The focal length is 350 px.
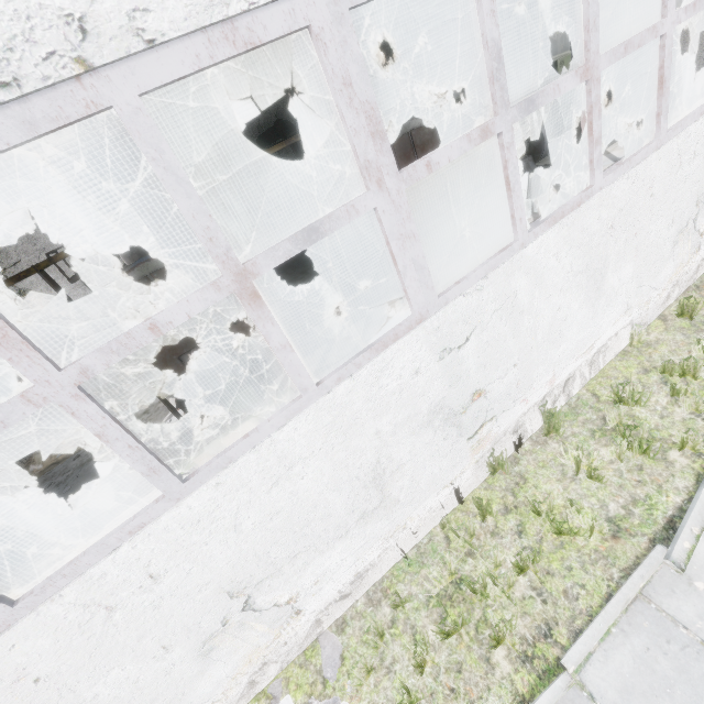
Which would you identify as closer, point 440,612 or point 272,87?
point 440,612

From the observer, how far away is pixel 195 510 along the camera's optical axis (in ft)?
9.32

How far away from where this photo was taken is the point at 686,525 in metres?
3.46

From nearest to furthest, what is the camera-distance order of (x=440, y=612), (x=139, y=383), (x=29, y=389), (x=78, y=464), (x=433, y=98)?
1. (x=29, y=389)
2. (x=440, y=612)
3. (x=139, y=383)
4. (x=78, y=464)
5. (x=433, y=98)

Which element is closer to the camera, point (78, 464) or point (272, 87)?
point (78, 464)

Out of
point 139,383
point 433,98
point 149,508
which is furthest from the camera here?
point 433,98

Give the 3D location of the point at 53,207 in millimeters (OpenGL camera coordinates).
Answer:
(-12992, 6292, -15312)

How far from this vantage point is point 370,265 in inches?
501

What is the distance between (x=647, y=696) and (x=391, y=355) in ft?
11.3

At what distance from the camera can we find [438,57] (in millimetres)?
20500

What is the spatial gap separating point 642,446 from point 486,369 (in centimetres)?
208

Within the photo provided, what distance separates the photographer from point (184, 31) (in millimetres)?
1914

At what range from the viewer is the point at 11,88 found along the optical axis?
1.68 metres

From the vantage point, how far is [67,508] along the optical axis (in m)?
8.13

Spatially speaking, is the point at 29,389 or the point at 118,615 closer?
the point at 29,389

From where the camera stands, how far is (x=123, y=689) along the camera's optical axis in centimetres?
304

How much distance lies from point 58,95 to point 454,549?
523 centimetres

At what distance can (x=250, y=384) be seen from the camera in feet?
26.9

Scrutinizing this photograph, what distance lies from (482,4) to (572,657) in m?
5.44

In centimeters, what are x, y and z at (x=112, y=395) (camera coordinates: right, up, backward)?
(-825, -150, -1213)

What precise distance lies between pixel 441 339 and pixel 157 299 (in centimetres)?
702

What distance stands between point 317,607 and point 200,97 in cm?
1506

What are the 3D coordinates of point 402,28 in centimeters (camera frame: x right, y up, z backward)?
(264, 1708, -1856)
